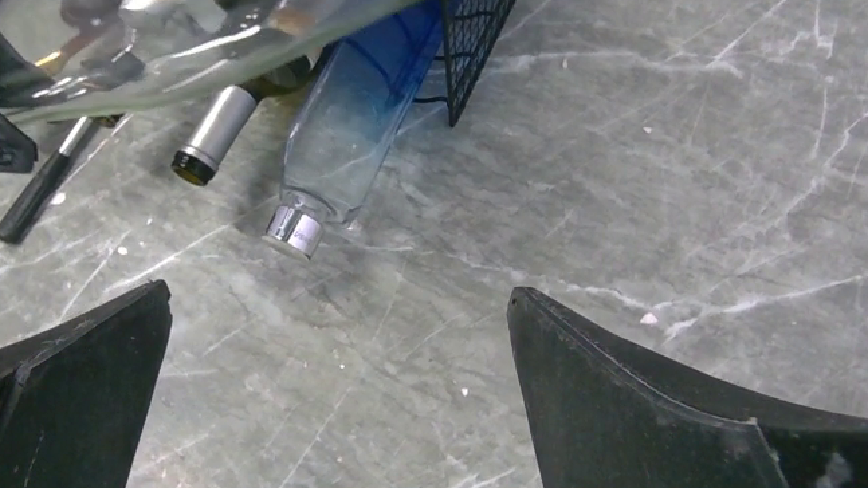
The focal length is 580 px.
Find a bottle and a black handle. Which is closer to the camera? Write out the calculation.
Bottle: pixel (353, 111), depth ≈ 36.5 cm
Black handle: pixel (18, 221), depth ≈ 44.7 cm
Comparison: 36.5 < 44.7
Answer: bottle
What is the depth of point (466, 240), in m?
0.396
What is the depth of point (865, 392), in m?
0.327
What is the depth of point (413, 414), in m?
0.361
